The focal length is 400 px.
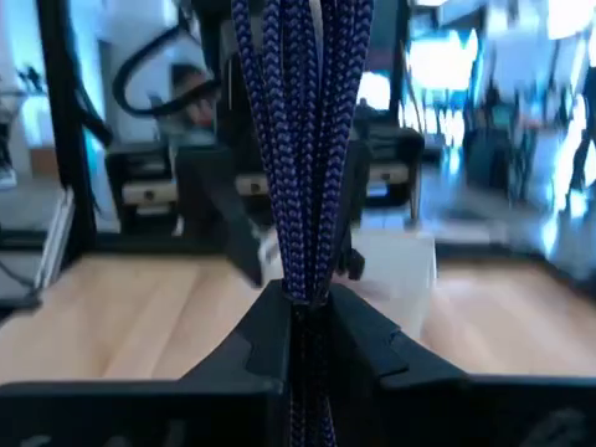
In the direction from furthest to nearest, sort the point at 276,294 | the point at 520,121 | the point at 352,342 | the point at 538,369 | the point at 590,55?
1. the point at 520,121
2. the point at 590,55
3. the point at 538,369
4. the point at 276,294
5. the point at 352,342

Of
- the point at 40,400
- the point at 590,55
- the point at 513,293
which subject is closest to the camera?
the point at 40,400

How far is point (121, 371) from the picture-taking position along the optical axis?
1.204ft

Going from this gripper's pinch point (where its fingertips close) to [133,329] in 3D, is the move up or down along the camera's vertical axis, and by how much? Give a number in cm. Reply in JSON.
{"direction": "down", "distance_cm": 9.9}

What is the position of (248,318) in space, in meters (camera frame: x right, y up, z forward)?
(-0.010, -0.019, 0.081)

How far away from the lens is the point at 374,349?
0.227ft

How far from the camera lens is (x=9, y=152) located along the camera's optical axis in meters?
3.788

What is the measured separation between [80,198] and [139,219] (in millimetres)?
435

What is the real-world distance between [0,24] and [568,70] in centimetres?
523.4

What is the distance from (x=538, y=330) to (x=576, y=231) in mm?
3610

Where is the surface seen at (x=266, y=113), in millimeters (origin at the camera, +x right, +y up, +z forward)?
(-7, 25, 90)

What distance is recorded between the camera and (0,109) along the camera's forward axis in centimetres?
369.5

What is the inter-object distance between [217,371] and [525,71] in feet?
15.372

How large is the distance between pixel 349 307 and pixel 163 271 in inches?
20.95

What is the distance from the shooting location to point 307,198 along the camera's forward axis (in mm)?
92

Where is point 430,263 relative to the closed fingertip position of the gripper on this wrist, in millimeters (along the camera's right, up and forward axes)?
(143, -25, 347)

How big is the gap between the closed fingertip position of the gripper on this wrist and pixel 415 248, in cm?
42.7

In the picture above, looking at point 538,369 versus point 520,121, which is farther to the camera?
point 520,121

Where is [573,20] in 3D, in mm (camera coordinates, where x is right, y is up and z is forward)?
(2381, 1765, 3673)

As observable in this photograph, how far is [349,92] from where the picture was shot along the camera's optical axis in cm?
8.8

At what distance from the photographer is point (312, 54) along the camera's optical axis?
89 millimetres

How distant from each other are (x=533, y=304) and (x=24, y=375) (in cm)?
59.6

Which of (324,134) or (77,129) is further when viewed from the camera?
(77,129)

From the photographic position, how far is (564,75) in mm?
3789

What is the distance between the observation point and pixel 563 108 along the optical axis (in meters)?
3.851

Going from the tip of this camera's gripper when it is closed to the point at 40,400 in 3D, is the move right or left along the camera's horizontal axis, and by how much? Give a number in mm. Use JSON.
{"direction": "left", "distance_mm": 25}

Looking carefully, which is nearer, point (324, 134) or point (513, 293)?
point (324, 134)
